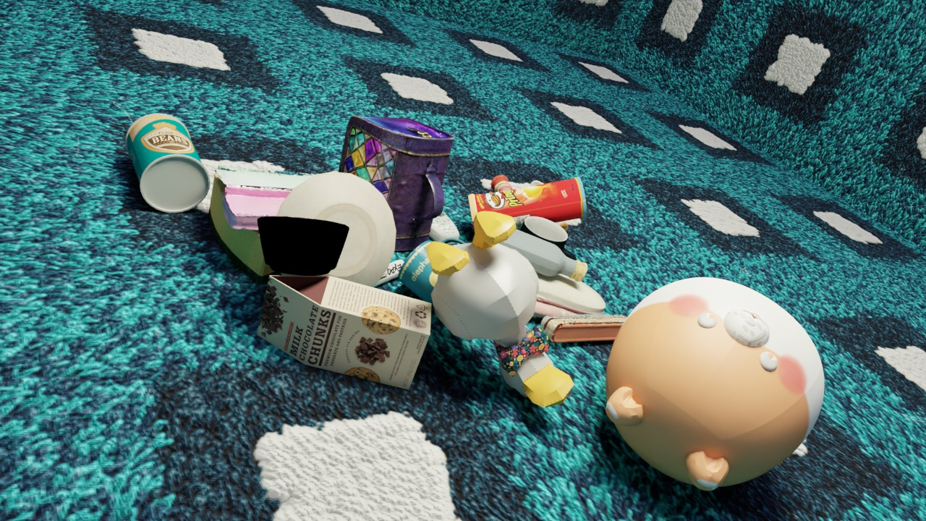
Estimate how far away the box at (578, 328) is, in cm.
109.3
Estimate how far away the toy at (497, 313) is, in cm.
89.1
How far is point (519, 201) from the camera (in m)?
1.223
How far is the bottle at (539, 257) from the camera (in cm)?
113.3
